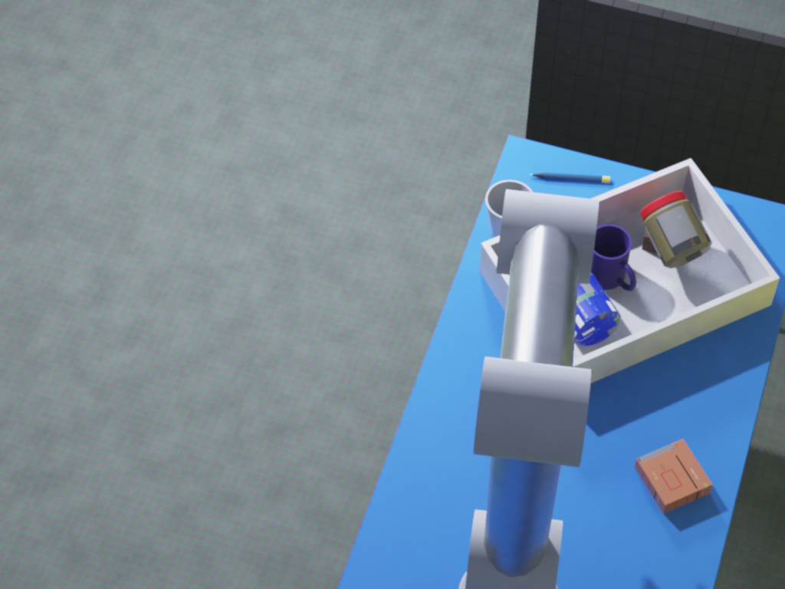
| depth of the mug seen at (612,258) | 2.77 meters |
| point (489,160) distance to camera | 3.78 meters |
| distance from camera to the pen seen at (573,177) | 2.95 meters |
| the jar seen at (675,229) camera distance | 2.77 meters |
